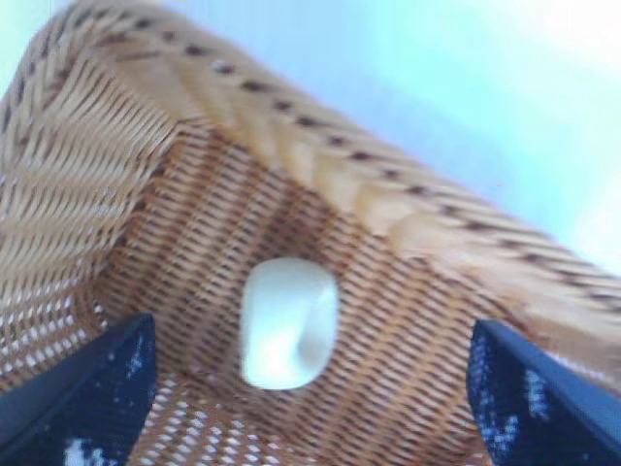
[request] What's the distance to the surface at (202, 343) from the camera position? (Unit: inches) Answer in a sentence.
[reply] The distance between the lens and the surface at (202, 343) is 11.6 inches.
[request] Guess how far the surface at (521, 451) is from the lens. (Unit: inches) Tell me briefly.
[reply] The camera depth at the surface at (521, 451) is 3.8 inches.
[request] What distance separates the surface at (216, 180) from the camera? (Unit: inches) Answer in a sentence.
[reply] From the lens, the surface at (216, 180) is about 11.3 inches away.
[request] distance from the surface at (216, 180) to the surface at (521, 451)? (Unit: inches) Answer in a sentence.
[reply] The actual distance between the surface at (216, 180) and the surface at (521, 451) is close to 8.8 inches.
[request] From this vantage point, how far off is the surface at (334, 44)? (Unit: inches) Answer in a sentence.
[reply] Seen from the camera, the surface at (334, 44) lies at a depth of 11.0 inches.
